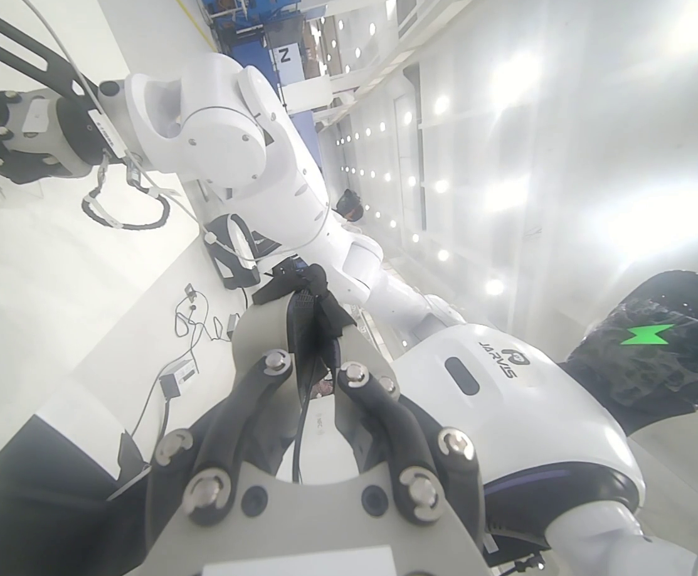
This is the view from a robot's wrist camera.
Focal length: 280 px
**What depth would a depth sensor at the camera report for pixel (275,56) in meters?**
About 4.88 m

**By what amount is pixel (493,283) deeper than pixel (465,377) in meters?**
About 4.27 m

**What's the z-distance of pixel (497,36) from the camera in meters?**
About 4.04 m

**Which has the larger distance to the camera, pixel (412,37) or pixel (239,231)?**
Pixel (412,37)

